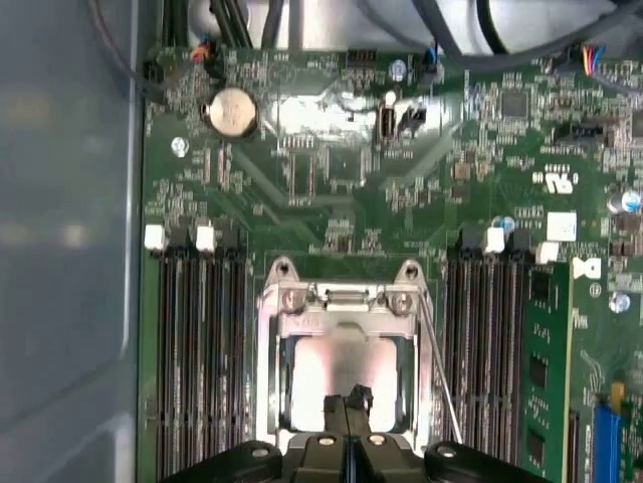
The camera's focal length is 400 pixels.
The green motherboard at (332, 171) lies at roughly 6.9in from the camera.
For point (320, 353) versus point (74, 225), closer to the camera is point (74, 225).
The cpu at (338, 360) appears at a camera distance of 6.6in.
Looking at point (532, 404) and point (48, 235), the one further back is point (532, 404).
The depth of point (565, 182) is 6.9in.
